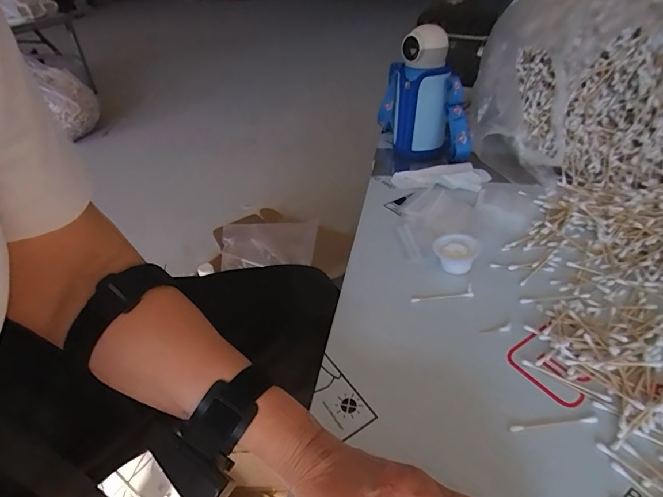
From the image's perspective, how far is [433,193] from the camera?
604mm

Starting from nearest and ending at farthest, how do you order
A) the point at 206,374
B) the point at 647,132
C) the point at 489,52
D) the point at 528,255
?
the point at 206,374
the point at 528,255
the point at 647,132
the point at 489,52

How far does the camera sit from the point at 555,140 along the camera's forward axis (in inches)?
23.36

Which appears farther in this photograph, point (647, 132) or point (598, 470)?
point (647, 132)

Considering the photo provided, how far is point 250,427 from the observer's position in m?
0.262

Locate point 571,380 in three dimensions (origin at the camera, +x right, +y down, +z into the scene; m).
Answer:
(0.217, 0.119, 0.358)

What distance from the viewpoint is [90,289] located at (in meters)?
0.262

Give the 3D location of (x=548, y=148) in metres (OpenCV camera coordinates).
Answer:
(0.335, -0.155, 0.614)

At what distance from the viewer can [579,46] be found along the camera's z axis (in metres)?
0.565

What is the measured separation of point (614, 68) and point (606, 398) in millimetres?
457

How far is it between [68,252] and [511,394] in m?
0.363

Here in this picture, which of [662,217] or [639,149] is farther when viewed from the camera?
[639,149]

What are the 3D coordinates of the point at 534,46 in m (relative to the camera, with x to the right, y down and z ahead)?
(0.319, -0.317, 0.625)

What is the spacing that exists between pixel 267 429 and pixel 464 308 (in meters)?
0.258

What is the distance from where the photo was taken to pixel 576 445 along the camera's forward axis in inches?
12.40

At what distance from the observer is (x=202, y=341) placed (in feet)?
0.919

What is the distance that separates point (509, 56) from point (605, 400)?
0.509 meters

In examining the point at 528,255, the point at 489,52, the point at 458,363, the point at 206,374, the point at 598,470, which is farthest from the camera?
the point at 489,52

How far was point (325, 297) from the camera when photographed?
17.78 inches

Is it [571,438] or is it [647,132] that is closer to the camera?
[571,438]

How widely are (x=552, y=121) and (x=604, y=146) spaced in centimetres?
7.9

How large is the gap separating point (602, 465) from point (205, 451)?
11.60 inches

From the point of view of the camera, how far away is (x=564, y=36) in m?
0.571
